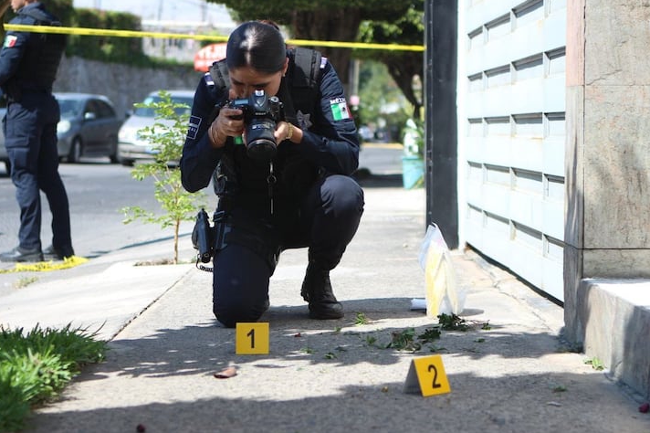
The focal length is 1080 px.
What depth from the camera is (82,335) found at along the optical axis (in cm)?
412

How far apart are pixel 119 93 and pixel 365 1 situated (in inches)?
1142

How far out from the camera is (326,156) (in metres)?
4.65

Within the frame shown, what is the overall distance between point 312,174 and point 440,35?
314cm

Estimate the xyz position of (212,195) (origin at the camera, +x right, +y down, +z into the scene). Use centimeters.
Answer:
(-149, -28, 1435)

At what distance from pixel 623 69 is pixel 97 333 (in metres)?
2.31

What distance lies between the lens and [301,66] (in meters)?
4.70

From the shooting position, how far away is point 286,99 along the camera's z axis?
4.64 meters

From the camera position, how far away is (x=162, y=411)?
331cm

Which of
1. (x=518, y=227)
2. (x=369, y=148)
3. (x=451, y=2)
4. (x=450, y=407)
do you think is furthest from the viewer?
(x=369, y=148)

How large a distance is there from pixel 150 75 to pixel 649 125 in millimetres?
44830

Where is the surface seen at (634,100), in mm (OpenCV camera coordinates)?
(1157, -431, 4059)

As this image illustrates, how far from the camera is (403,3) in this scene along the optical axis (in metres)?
18.8

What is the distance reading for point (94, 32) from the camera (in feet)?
34.4

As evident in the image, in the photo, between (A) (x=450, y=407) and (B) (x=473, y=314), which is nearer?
(A) (x=450, y=407)

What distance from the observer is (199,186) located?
15.5ft

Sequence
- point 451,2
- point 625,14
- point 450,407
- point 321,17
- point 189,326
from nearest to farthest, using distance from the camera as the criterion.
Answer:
point 450,407 → point 625,14 → point 189,326 → point 451,2 → point 321,17

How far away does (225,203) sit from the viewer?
189 inches

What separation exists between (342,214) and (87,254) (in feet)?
15.9

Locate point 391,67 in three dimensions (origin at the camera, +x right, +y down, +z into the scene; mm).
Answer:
(1966, -4435, 32252)

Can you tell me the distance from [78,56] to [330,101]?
37879 millimetres

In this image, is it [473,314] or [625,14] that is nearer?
[625,14]

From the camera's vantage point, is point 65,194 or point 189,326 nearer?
point 189,326
